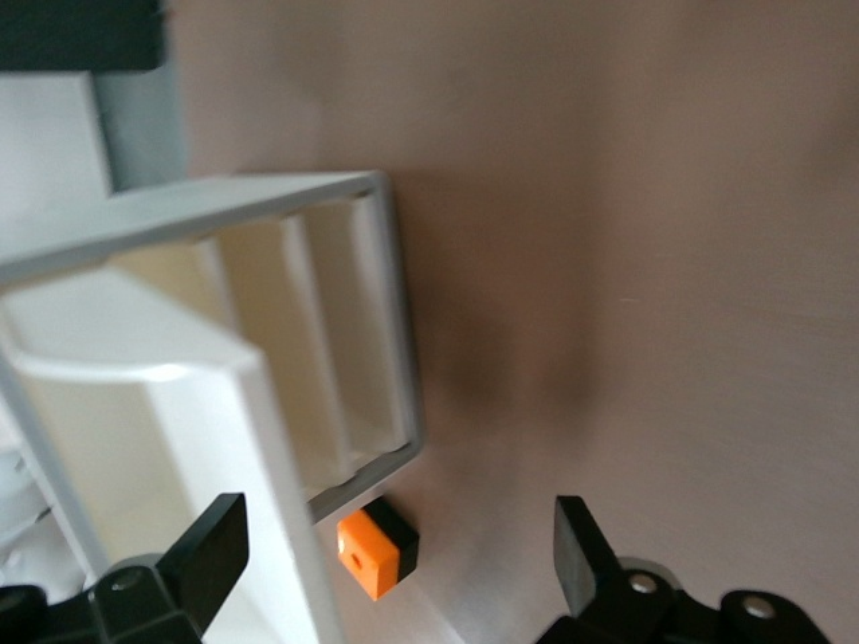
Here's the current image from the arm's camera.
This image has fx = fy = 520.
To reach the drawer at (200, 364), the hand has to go left.
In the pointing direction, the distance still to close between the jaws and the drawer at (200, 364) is 74 millimetres.
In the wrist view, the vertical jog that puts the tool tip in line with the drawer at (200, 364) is 39 millimetres up.
